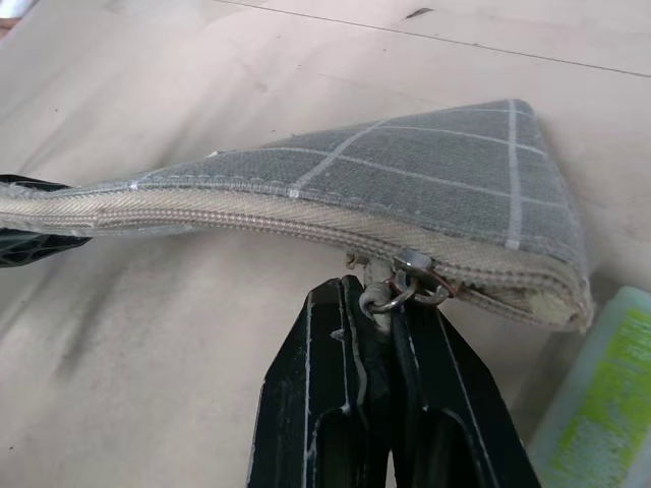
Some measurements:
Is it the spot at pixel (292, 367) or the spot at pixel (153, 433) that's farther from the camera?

The more distant is the spot at pixel (153, 433).

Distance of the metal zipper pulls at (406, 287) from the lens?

About 72 mm from the camera.

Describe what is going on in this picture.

A black gripper is holding the cord on the zipper of a grey checked pouch that lies on a pale surface.

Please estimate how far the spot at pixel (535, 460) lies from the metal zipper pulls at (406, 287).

Best guess: 78 mm.

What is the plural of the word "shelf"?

The plural of "shelf" is "shelves".

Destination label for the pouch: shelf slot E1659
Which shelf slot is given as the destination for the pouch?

The destination is shelf slot E1659.

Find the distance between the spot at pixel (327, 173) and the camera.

Somewhere near 85 mm.

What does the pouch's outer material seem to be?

It seems to be made of woven fabric.

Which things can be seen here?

There is a zippered pouch, black gripper jaws, a pale item with a bright label, and a light surface underneath.

